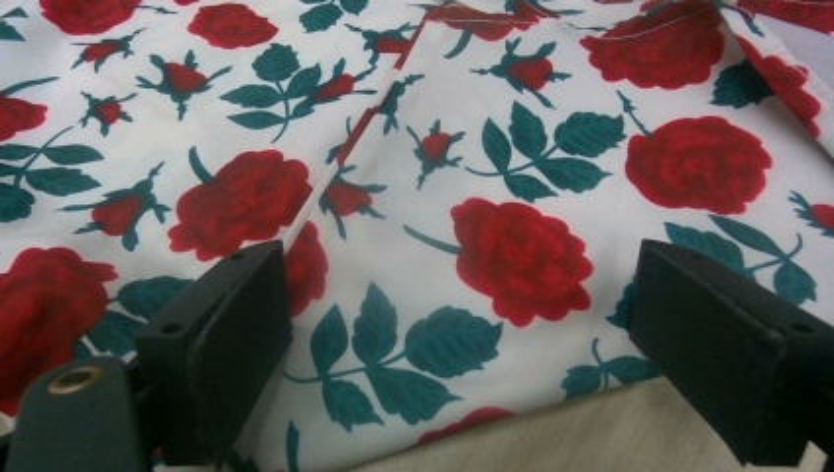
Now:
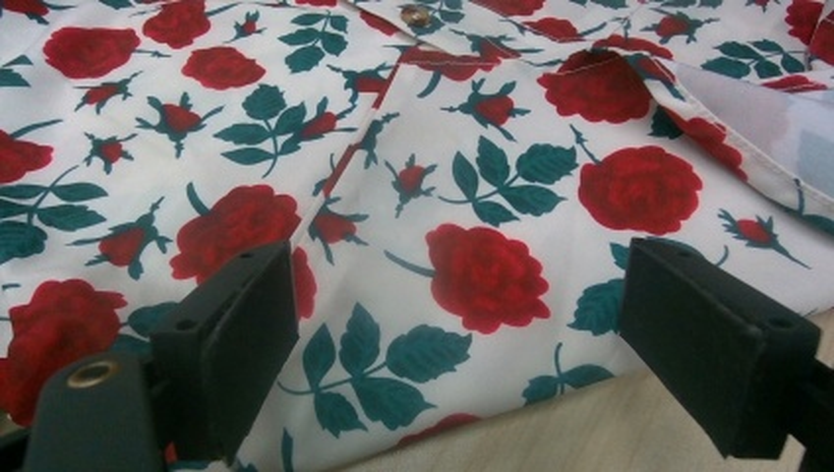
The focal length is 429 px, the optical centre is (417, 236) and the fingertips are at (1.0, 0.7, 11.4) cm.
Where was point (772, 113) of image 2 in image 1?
out of view
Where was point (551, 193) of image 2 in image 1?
[594, 167]
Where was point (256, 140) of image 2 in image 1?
[266, 103]
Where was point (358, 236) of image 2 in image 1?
[375, 209]
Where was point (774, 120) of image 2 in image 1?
out of view
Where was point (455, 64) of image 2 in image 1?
[488, 23]
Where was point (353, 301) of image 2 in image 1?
[367, 281]
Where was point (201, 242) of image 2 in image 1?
[202, 212]
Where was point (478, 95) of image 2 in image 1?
[513, 56]
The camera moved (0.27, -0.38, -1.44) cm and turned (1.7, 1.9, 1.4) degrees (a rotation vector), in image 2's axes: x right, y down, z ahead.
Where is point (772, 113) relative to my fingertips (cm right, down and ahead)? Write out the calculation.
Same point in image 1: out of view, so can't triangulate
Depth by eye ≈ 14.5 cm
Right of the camera = (x - centre x) * depth / focal length = (772 - 417) * 14.5 / 429 = 12.0 cm
Down from the camera = (y - centre y) * depth / focal length = (113 - 236) * 14.5 / 429 = -4.2 cm
From the fingertips = (right, down, depth) - fingertips = (12.0, -4.2, 14.5) - (1.0, 0.7, 11.4) = (11.0, -4.9, 3.1) cm
If I closed now, would that point be between the fingertips? no
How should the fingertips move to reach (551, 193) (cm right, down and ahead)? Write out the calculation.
Same point in image 1: (594, 167)
Lens distortion: small
Corrected for the turn = (594, 167) rotated by (-1.7, -1.9, -1.4) degrees = (575, 177)
Parallax in x = 575 - 551 = 24 px
Pixels from centre = 575 - 417 = 158 px
Depth = (focal length * move right - pixels from centre * move ahead) / parallax = (429 * 0.27 - 158 * (-1.44)) / 24 = (115.83 - (-227.52)) / 24 = 343.35 / 24 = 14.3 cm
Right of the camera = (x - centre x) * depth / focal length = (551 - 417) * 14.3 / 429 = 4.5 cm
Down from the camera = (y - centre y) * depth / focal length = (193 - 236) * 14.3 / 429 = -1.4 cm
From the fingertips = (right, down, depth) - fingertips = (4.5, -1.4, 14.3) - (1.0, 0.7, 11.4) = (3.5, -2.1, 2.9) cm
If I closed now, would that point be between the fingertips? no
